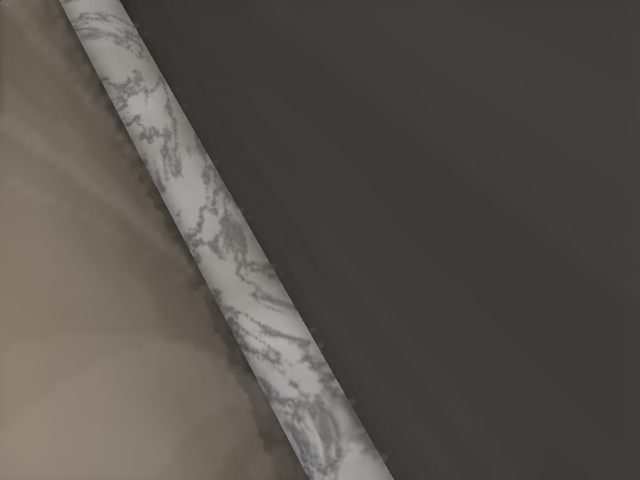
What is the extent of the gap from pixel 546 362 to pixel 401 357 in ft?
0.483

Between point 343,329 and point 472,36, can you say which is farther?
point 343,329

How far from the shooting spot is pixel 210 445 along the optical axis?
0.452 m

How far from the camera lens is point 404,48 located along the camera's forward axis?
3.46 inches

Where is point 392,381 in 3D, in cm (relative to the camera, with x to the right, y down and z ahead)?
(4.5, 8.8, 31.5)

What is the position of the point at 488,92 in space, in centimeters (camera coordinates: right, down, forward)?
(2.4, -2.1, 7.2)

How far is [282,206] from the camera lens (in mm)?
375

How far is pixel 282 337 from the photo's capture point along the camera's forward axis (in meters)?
1.135

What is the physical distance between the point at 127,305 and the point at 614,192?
1.416 ft

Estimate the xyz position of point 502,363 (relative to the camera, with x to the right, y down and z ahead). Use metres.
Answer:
(0.044, 0.030, 0.123)

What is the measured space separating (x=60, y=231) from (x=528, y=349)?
0.356 m

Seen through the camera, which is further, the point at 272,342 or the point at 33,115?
the point at 272,342

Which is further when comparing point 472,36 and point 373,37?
point 373,37

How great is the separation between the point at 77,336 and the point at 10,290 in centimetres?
5.9

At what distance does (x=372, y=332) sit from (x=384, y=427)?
12.52 inches

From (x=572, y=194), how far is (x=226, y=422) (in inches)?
22.08

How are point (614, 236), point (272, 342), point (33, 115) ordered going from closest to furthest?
point (614, 236) → point (33, 115) → point (272, 342)

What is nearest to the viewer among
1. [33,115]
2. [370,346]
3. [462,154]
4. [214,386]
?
[462,154]

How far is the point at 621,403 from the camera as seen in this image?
3.24 inches

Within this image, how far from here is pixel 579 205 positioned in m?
0.067

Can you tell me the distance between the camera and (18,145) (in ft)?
1.263

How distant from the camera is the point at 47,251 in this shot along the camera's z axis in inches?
12.82

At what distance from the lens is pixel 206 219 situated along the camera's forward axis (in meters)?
1.229
